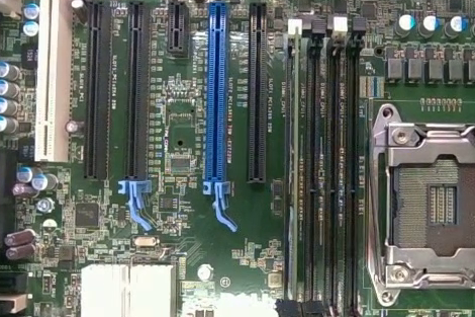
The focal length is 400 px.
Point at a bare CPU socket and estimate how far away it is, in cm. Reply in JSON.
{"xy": [442, 208], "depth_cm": 20.3}
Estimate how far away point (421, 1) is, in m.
0.209
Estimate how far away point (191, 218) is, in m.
0.204
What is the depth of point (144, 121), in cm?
20.4
